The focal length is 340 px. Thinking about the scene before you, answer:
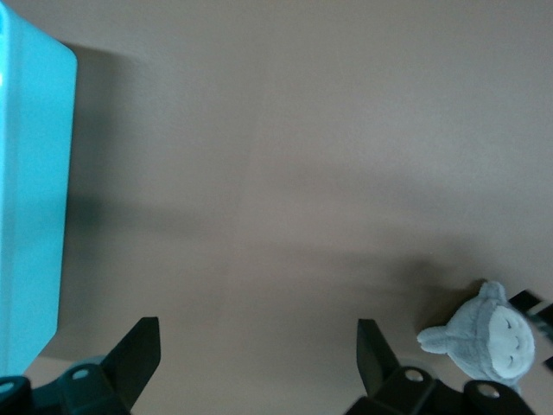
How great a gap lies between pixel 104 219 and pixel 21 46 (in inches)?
6.50

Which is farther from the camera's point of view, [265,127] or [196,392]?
[196,392]

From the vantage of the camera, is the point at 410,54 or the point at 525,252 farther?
the point at 525,252

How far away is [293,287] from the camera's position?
14.55 inches

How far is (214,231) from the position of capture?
1.148 feet

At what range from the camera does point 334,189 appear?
0.348 m

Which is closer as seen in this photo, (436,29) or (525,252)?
(436,29)

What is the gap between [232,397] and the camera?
39.6 cm

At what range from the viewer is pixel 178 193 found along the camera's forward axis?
13.35 inches

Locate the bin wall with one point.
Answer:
(31, 198)

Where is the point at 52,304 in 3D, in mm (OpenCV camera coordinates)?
(-232, 96, 339)

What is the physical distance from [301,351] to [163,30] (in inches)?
14.33

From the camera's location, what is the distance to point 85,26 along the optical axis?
0.983 ft

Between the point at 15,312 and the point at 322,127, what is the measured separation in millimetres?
316

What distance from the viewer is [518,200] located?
364 mm

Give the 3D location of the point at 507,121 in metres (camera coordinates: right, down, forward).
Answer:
(0.237, -0.093, 0.344)

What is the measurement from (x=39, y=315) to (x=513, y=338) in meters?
0.466

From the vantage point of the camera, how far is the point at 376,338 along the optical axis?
0.427 ft
